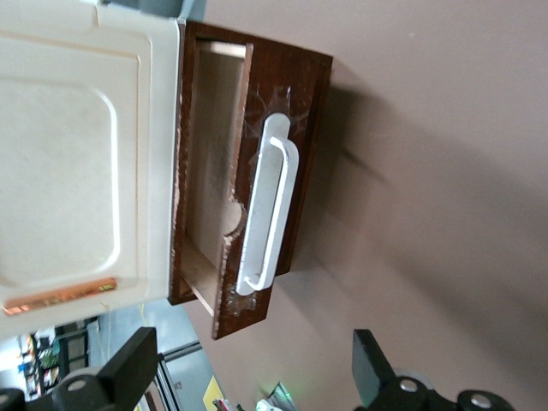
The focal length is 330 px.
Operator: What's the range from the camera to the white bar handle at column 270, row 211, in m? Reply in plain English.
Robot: The range from the camera to the white bar handle at column 270, row 211 is 0.354 m.
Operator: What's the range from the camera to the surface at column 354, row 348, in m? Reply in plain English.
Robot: The range from the camera to the surface at column 354, row 348 is 0.143 m.
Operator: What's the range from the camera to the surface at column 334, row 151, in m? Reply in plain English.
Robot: The range from the camera to the surface at column 334, row 151 is 0.465 m.
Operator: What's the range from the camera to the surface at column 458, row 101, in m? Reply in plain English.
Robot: The range from the camera to the surface at column 458, row 101 is 0.327 m.
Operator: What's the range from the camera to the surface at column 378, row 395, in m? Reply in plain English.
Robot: The range from the camera to the surface at column 378, row 395 is 0.108 m.
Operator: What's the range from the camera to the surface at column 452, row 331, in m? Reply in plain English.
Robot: The range from the camera to the surface at column 452, row 331 is 0.363 m.
